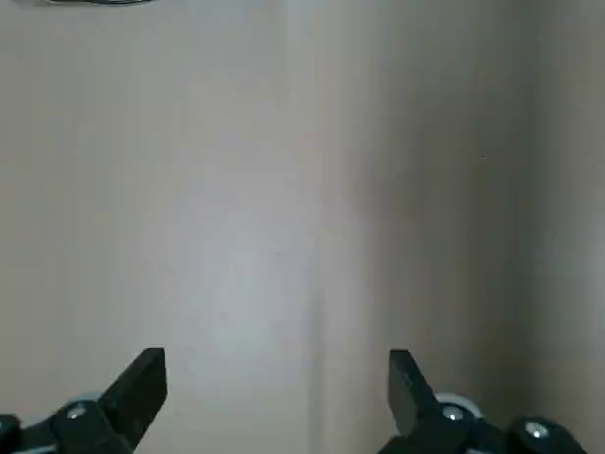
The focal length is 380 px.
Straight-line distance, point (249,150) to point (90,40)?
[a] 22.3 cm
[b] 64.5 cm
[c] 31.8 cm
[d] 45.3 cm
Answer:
c
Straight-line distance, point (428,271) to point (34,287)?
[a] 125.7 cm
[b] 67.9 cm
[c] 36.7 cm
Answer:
b
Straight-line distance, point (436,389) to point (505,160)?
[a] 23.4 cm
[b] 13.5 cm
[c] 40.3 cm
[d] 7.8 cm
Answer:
c
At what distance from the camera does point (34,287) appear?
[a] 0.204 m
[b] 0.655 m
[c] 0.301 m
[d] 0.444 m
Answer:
b
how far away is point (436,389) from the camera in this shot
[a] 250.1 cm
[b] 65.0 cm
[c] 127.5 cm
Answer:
b
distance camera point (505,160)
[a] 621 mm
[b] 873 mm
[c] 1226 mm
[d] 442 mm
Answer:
a
